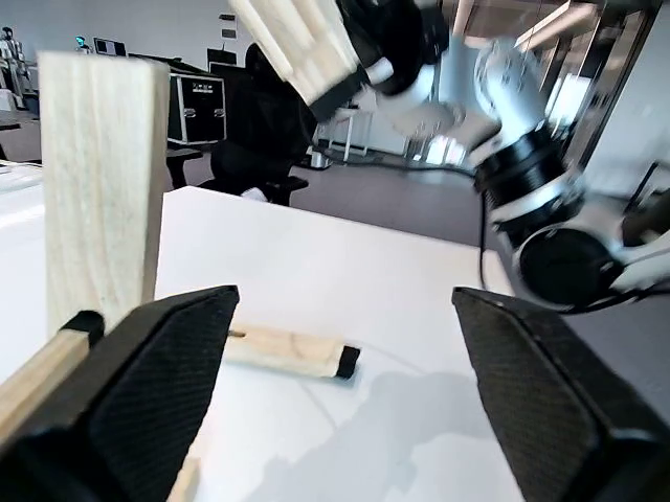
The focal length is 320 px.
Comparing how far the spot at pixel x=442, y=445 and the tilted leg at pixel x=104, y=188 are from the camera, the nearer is the tilted leg at pixel x=104, y=188.
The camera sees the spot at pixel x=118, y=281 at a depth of 0.127m.
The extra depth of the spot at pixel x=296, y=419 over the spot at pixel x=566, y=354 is 0.214m.
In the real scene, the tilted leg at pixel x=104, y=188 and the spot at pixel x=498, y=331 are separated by 0.139m, point to point.
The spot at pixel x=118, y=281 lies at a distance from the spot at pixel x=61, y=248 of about 0.025m.
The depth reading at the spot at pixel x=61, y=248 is 0.124m.
